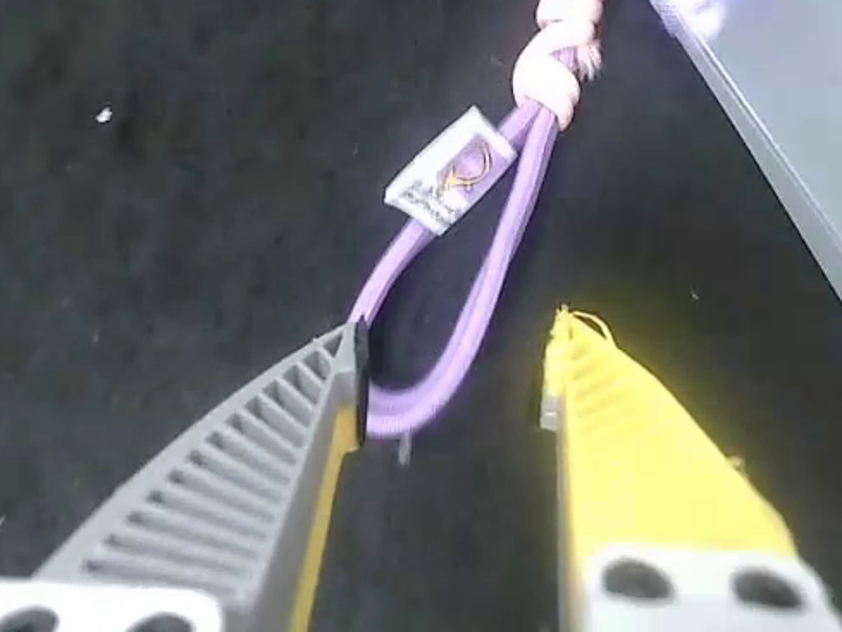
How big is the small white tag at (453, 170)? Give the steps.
True size ≈ 3.1 cm
Opposite edges: (409, 215), (496, 129)
Size in pixels = √((496 - 409)² + (215 - 129)²) = 122 px
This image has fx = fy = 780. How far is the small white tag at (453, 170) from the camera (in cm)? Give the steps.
Depth = focal length × true size / size in pixels = 780 × 3.1 / 122 = 19.8 cm
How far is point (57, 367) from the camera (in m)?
0.21
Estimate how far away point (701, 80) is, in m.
0.20
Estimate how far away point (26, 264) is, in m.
0.21
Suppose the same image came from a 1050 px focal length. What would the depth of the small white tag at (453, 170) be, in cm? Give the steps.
Depth = focal length × true size / size in pixels = 1050 × 3.1 / 122 = 26.7 cm
